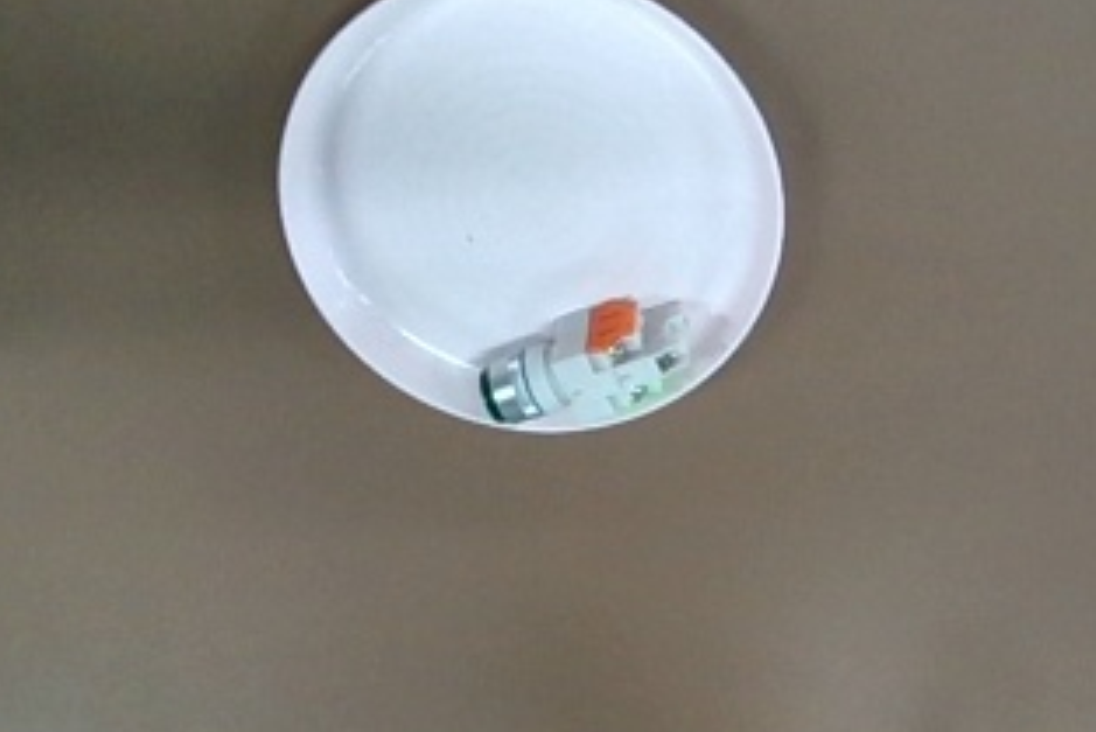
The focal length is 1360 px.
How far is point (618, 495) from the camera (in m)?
0.59
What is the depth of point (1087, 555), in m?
0.61
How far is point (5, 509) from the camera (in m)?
0.59
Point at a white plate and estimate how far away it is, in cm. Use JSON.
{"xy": [516, 141], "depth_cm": 49.3}
